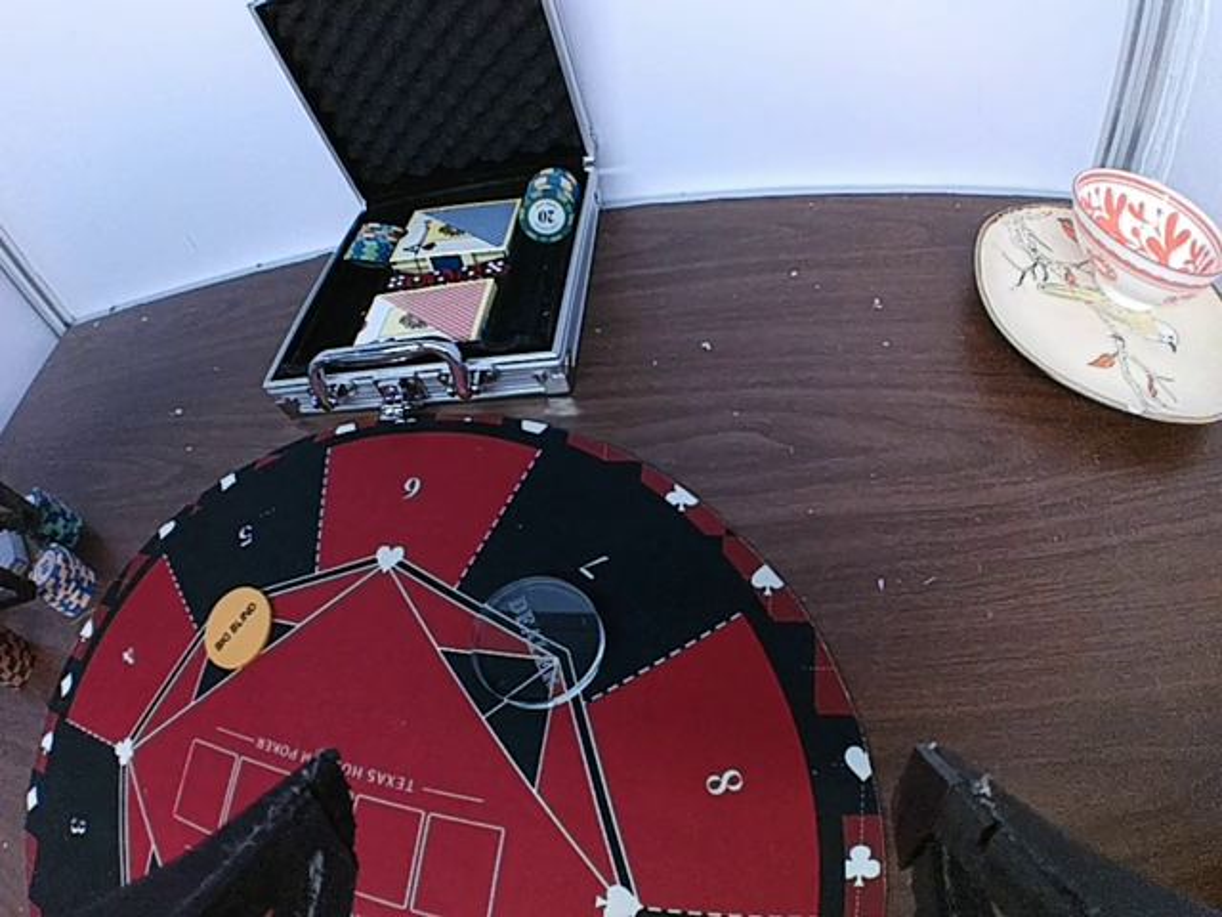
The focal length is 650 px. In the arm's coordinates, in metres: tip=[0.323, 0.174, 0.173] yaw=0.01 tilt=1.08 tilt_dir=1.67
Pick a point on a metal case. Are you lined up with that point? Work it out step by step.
Metal case: at (392, 377)
Where the gripper would land if it went straight down: (704, 848)
Offset right in the image ≈ -0.159 m
Offset up in the image ≈ 0.245 m
Image right, in the arm's axes = (cos(yaw), sin(yaw)) = (cos(0.01), sin(0.01)) = (1.000, 0.010)
Image up, in the arm's axes = (-sin(yaw), cos(yaw)) = (-0.010, 1.000)
Move = offset right × image right + offset up × image up = -0.159 × (1.000, 0.010) + 0.245 × (-0.010, 1.000) = (-0.161, 0.243) m
Target = tip + move = (0.323, 0.174) + (-0.161, 0.243) = (0.162, 0.417) m
Distance to move = √((-0.161)² + 0.243²) = 0.291 m
Lined up (within 0.02 m)? 0.291 ≥ 0.02, so no
